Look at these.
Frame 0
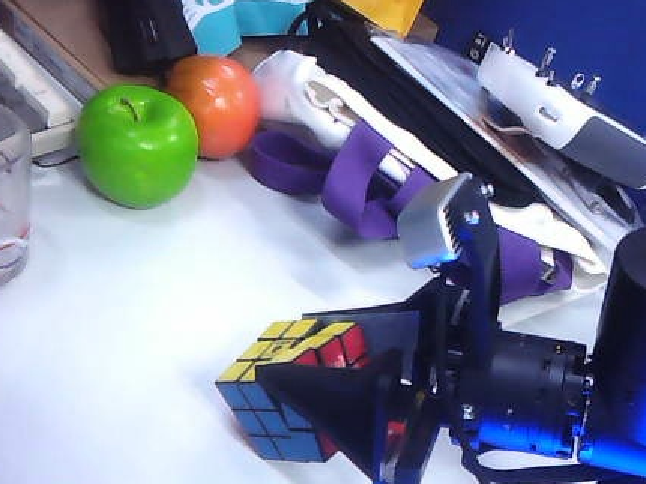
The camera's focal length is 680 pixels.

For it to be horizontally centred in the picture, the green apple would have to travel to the right.
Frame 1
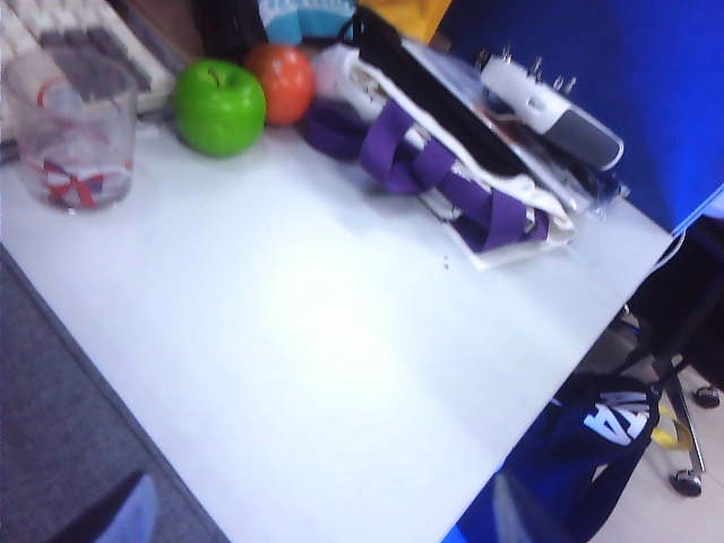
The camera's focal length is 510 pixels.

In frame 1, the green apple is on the left.
